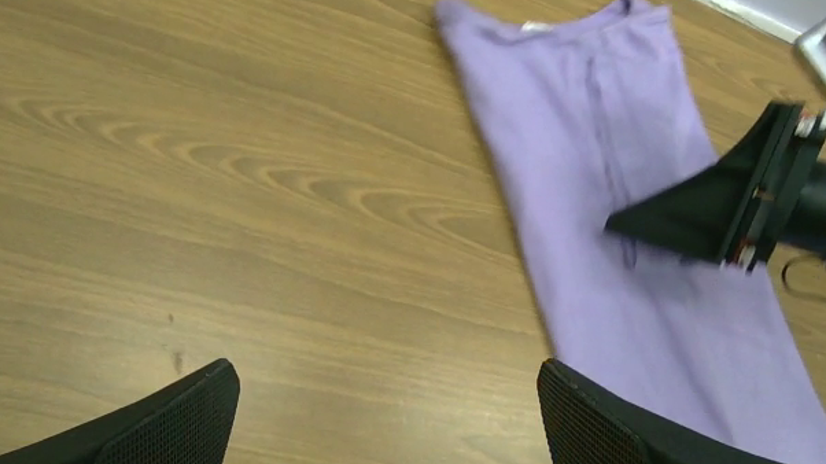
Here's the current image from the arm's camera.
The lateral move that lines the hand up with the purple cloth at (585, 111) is 0.153 m to the right.
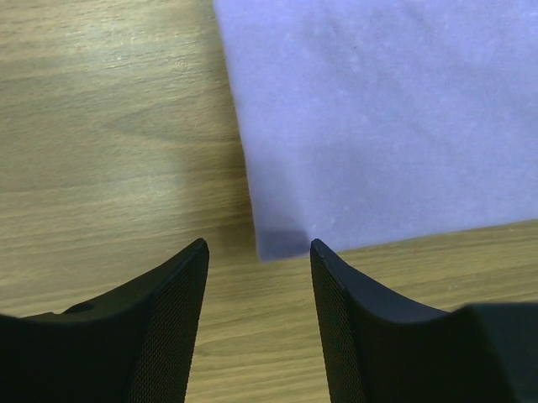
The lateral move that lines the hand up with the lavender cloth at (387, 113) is 0.059 m to the right.
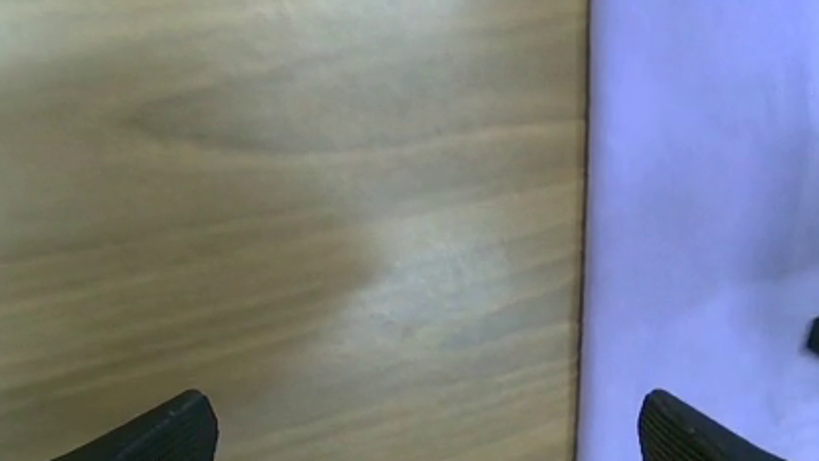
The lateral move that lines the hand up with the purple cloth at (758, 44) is 0.098 m to the right.
